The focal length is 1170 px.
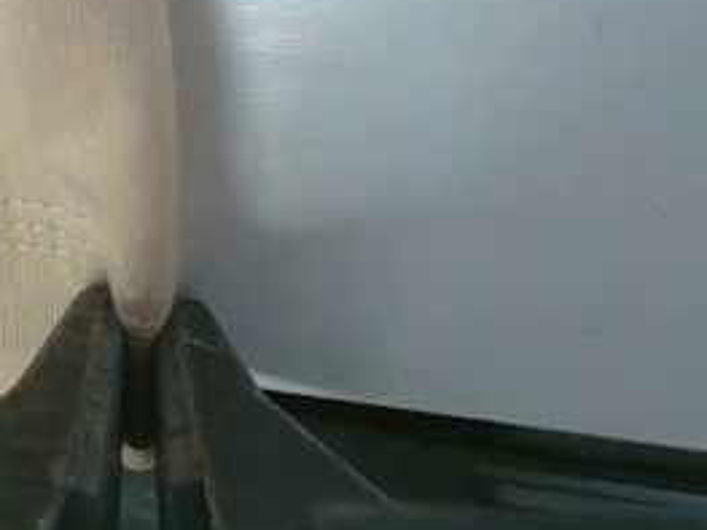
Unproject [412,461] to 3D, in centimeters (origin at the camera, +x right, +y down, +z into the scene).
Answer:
(0.7, 2.4, 15.2)

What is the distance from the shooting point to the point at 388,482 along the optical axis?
15.4 cm

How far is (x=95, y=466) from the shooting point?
104 mm

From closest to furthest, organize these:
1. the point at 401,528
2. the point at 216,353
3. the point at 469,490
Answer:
the point at 401,528 → the point at 216,353 → the point at 469,490

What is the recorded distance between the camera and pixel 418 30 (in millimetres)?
117

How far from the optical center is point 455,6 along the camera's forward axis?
11.5cm

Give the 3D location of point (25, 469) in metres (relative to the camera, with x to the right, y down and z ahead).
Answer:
(-0.024, 0.015, 0.085)

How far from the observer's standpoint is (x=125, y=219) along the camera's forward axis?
0.13 m

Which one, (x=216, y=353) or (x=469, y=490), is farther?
(x=469, y=490)

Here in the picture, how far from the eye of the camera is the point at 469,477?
0.15 m

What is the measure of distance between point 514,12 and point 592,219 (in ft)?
0.08

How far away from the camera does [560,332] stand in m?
0.14

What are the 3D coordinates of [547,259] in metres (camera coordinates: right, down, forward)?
(0.020, -0.001, 0.130)

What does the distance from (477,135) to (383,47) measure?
0.044 ft

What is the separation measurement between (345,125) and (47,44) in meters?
0.03

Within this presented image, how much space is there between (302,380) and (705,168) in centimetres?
5.5

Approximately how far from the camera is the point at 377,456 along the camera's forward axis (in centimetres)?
15.2

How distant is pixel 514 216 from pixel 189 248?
0.04m

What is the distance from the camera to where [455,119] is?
0.401 ft

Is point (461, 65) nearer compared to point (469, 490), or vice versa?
point (461, 65)

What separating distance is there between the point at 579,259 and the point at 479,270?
11 mm

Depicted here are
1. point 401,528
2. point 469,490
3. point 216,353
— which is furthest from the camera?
point 469,490
